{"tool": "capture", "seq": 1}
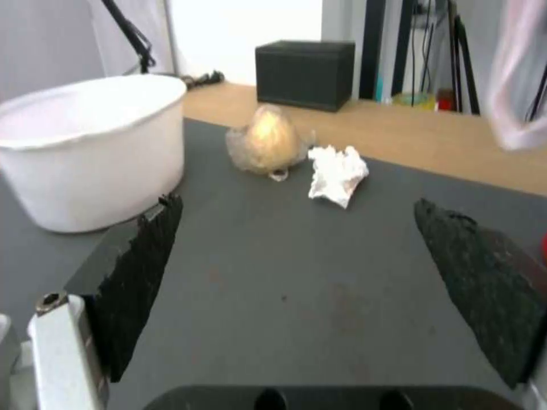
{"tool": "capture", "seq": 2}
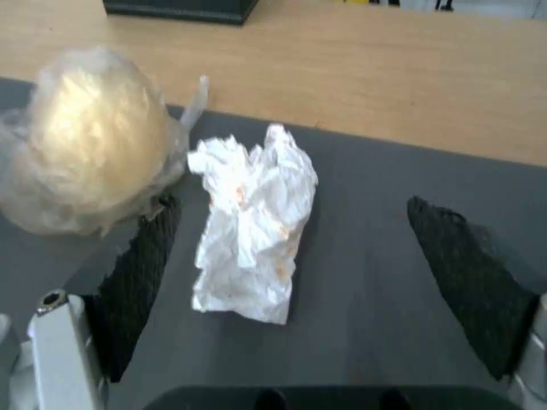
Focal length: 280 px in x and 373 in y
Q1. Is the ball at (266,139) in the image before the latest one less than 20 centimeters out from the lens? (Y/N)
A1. N

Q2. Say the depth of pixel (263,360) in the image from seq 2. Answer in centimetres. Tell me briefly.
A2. 13.5 centimeters from the camera.

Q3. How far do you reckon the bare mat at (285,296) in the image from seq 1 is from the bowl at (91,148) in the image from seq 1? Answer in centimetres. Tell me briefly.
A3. About 20.5 centimeters, straight-line.

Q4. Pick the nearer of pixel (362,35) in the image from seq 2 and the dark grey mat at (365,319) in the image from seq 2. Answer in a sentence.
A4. Pretty sure it's the dark grey mat at (365,319) in the image from seq 2.

